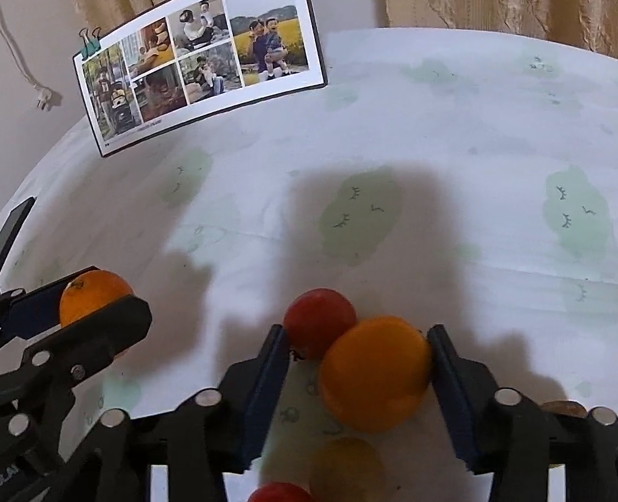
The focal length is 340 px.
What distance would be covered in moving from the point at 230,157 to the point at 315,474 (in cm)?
23.1

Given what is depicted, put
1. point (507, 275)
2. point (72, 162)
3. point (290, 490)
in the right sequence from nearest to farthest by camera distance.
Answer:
point (290, 490) → point (507, 275) → point (72, 162)

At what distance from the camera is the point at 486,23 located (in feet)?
1.299

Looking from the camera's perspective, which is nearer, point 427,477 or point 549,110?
point 427,477

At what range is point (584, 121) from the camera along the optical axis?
0.601 feet

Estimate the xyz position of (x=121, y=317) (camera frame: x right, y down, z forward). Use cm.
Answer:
(-6.9, 2.4, 10.8)

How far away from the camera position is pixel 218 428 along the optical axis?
0.239ft

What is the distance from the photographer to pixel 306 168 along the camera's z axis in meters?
0.222

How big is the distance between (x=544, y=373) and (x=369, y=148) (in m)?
0.174

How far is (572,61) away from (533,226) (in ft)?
0.855

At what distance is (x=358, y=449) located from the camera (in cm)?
9.5

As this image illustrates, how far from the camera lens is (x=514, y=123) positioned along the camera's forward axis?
19.9 cm

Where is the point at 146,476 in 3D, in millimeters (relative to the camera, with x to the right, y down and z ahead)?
(-44, 56, 65)

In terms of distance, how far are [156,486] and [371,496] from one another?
100mm

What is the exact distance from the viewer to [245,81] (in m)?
0.308

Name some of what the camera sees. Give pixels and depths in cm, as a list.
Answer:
- red tomato (319, 322): 12.4 cm
- smooth orange (374, 373): 9.7 cm
- yellowish fruit (347, 475): 8.7 cm

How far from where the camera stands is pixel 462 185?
0.575ft

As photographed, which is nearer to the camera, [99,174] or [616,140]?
[616,140]
